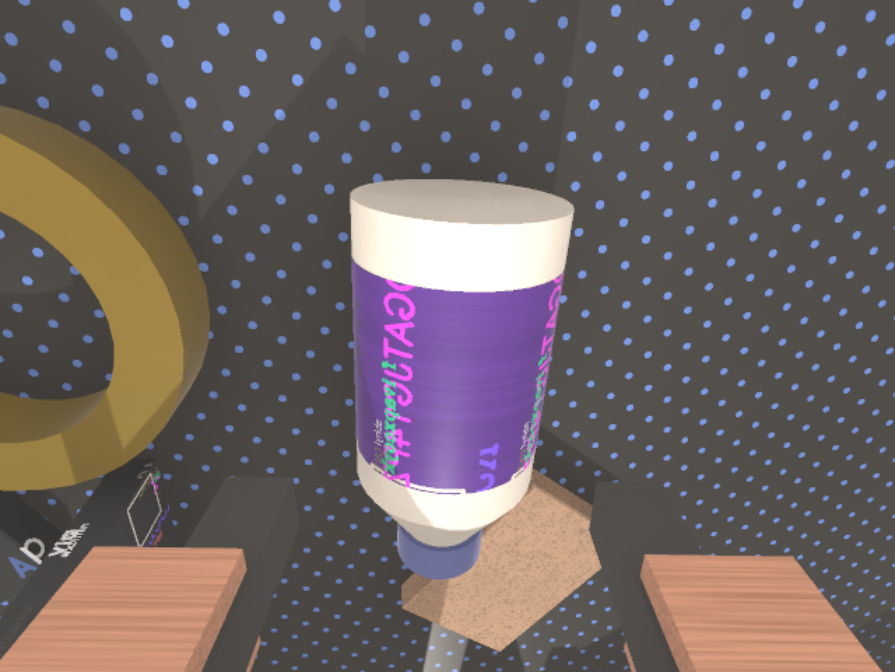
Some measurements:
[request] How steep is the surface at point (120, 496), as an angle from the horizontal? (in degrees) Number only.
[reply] 90
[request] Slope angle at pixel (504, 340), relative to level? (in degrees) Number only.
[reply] 17
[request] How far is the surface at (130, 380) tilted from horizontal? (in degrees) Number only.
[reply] 0
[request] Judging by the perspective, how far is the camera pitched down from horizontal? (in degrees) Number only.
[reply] 63
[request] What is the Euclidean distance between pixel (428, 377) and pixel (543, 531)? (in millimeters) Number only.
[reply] 119
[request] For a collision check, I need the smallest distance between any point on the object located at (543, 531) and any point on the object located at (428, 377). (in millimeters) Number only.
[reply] 16
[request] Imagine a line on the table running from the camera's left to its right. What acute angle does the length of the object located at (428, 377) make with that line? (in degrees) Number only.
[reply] 87
